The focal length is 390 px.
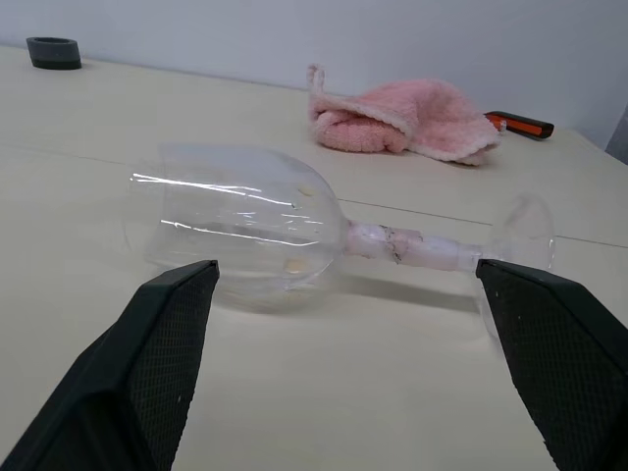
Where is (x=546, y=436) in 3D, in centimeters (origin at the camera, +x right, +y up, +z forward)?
(4.7, -3.9, 7.4)

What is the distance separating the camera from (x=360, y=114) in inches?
16.02

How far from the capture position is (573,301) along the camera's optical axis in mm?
71

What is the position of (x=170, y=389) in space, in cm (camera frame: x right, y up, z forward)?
(-2.5, -2.8, 7.0)

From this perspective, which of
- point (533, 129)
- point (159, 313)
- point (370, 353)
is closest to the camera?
point (159, 313)

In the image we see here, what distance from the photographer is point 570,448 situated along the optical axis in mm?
67

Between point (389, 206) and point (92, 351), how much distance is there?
0.950 ft

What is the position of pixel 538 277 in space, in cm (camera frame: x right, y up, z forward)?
(4.9, -0.9, 8.0)

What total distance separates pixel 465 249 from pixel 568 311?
4.58 inches

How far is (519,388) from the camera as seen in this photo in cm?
8.3

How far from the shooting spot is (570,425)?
0.067 meters

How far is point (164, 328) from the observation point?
0.223 feet

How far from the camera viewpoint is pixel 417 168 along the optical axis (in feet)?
1.382

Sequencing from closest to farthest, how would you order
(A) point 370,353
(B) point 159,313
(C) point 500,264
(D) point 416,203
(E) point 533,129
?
(B) point 159,313 → (C) point 500,264 → (A) point 370,353 → (D) point 416,203 → (E) point 533,129

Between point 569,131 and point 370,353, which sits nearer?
point 370,353

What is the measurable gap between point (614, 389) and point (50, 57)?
28.58 inches

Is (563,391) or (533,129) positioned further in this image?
(533,129)

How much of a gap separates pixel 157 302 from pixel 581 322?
75mm

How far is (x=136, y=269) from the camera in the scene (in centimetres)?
20.7

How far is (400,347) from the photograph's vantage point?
192 mm

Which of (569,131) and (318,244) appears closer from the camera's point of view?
(318,244)

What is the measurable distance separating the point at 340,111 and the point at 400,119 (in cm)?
6.7

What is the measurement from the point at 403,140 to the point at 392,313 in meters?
0.274
